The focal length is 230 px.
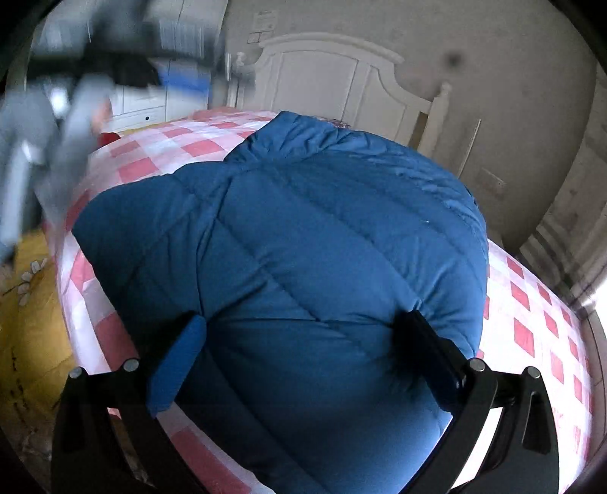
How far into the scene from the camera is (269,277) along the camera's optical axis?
0.357 feet

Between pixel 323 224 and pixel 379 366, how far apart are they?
79mm

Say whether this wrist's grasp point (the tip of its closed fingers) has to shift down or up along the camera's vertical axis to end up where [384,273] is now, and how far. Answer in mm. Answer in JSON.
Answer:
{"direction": "up", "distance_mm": 26}

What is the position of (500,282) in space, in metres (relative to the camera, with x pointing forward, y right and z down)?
(0.267, 0.307, 0.047)

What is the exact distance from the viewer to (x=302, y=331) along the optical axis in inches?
3.71

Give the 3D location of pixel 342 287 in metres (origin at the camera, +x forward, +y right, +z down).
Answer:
(0.107, 0.018, 0.016)

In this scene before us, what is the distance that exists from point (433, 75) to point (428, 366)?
47.52 inches

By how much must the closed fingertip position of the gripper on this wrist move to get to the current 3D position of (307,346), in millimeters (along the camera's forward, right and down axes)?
(-38, 1, 2)

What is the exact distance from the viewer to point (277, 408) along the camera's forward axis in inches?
2.96

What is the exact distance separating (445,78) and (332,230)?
45.35 inches

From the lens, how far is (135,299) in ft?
0.32

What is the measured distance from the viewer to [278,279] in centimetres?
10.8

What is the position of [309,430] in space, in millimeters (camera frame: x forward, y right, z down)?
(69, 2, 66)

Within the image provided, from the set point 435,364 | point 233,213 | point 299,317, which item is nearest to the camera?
point 435,364

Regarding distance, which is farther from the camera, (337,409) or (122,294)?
(122,294)

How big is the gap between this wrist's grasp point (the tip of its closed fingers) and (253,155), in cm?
13.8

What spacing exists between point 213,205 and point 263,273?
58 millimetres

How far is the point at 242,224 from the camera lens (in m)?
0.12

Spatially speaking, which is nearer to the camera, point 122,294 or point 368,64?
point 122,294

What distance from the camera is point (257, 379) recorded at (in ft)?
0.27

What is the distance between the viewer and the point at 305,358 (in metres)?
0.09

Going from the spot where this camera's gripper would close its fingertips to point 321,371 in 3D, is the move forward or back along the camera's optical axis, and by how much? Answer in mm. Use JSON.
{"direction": "back", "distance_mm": 44}

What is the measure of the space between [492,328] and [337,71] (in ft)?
4.33

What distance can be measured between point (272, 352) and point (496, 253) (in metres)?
0.44

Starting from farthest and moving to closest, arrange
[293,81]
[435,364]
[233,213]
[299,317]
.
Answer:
[293,81], [233,213], [299,317], [435,364]

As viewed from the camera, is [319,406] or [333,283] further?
[333,283]

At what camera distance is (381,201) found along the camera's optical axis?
0.14 meters
